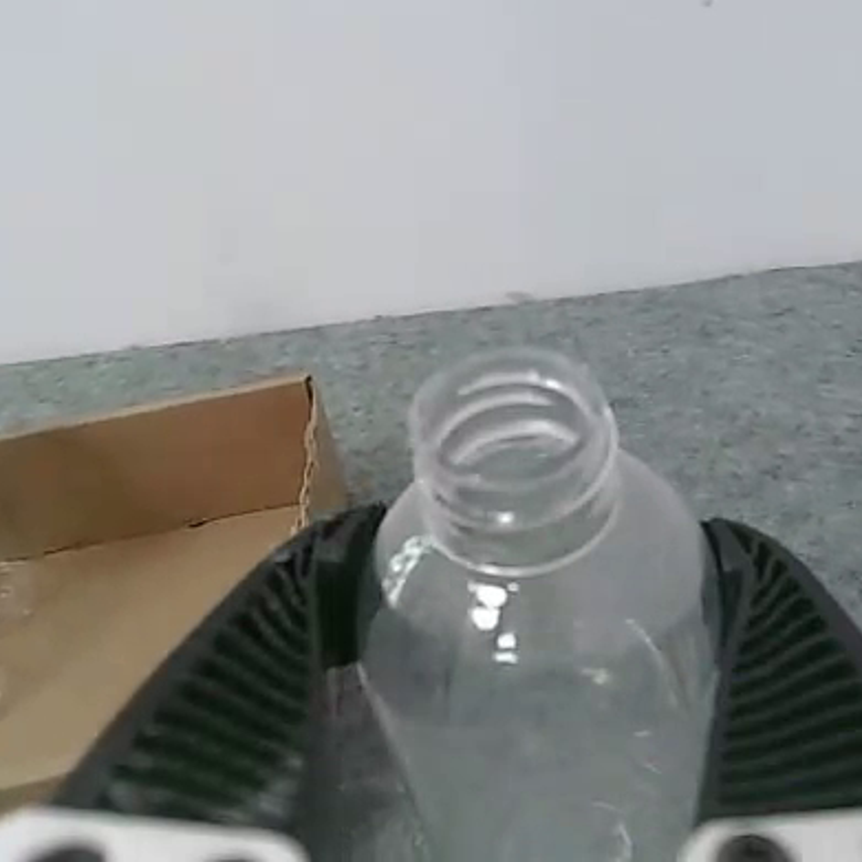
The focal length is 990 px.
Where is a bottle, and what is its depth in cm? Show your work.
Pixel: (539, 631)
Opposite edges: (369, 605), (715, 605)
Apparent size = 715 - 369 = 346 px
Real size ~ 4.0 cm
Distance = focal length * real size / apparent size = 990 * 4.0 / 346 = 11.4 cm
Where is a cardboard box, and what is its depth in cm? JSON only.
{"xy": [142, 510], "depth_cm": 36.0}
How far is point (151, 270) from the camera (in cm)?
48.5
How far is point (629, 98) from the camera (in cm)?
44.5
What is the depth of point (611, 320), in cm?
46.6
